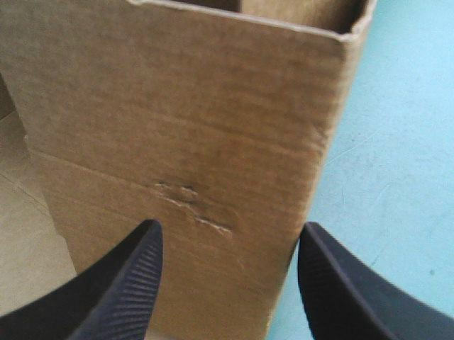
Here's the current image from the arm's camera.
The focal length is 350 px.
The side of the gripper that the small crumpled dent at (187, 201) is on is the left.
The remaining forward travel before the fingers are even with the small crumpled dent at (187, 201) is 0.6 centimetres.
